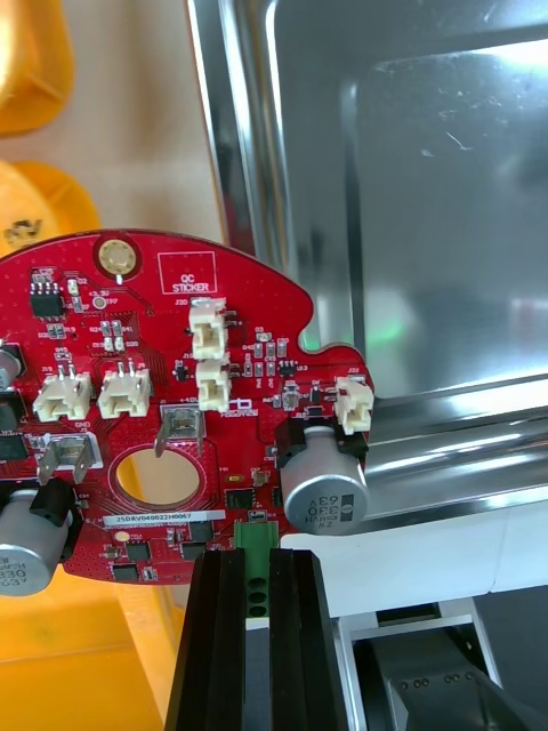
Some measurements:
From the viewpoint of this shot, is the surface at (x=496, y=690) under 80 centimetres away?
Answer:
yes
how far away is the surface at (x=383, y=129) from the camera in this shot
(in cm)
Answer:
17.4 centimetres
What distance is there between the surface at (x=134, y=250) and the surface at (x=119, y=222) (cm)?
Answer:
9.9 centimetres
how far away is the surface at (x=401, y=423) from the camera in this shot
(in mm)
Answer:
231 millimetres
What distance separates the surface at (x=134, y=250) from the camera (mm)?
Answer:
93 millimetres
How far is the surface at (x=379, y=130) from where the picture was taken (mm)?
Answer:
174 millimetres
